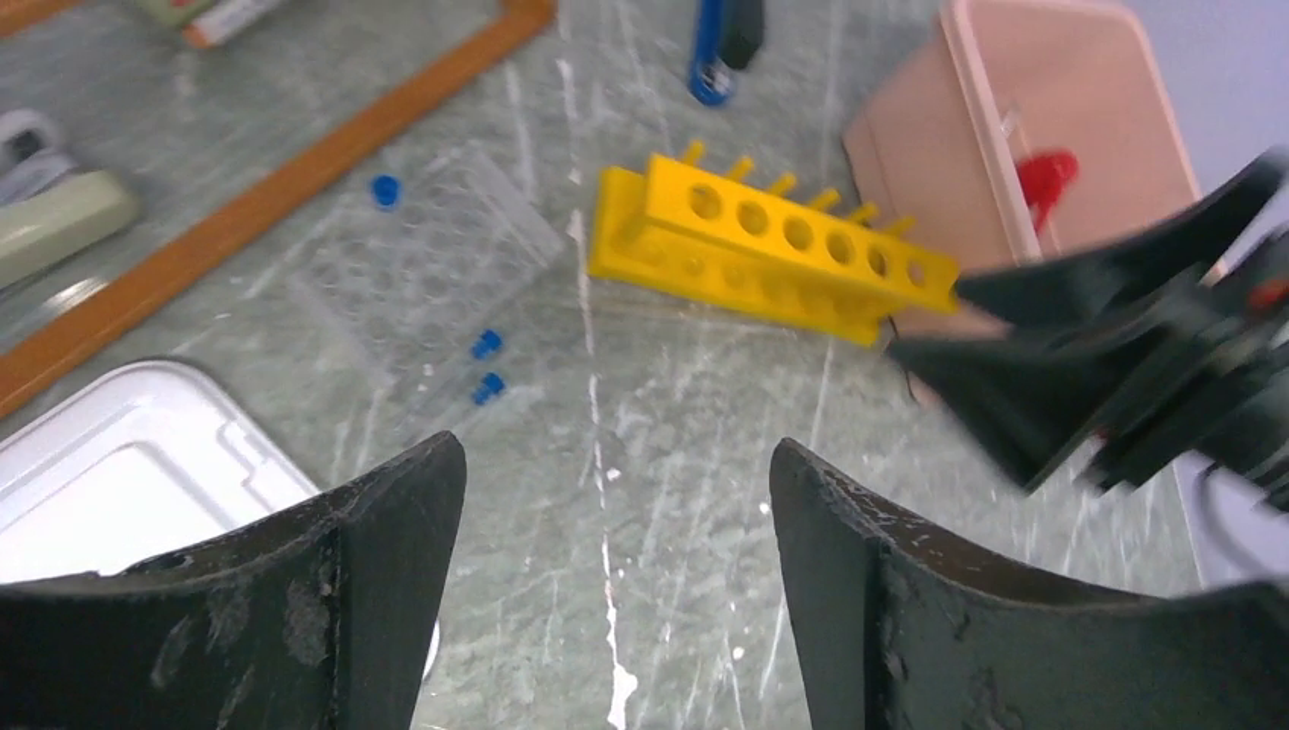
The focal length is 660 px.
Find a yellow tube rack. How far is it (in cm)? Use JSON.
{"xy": [690, 206], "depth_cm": 38.4}
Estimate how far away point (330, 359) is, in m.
0.36
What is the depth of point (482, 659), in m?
0.36
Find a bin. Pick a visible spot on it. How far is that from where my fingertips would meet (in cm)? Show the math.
Where the fingertips would meet: at (615, 446), depth ≈ 14.9 cm
Bin: at (1031, 75), depth ≈ 54.4 cm
Ahead = object depth - fingertip depth = 54.4 - 14.9 = 39.5 cm
Right of the fingertips ≈ 33.2 cm
Down from the fingertips ≈ -26.4 cm
Distance = sqrt(ahead^2 + right^2 + down^2) = sqrt(39.5^2 + 33.2^2 + (-26.4)^2) = 58.0 cm
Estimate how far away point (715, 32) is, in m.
0.49
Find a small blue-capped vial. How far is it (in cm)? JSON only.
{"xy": [386, 189], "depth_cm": 31.0}
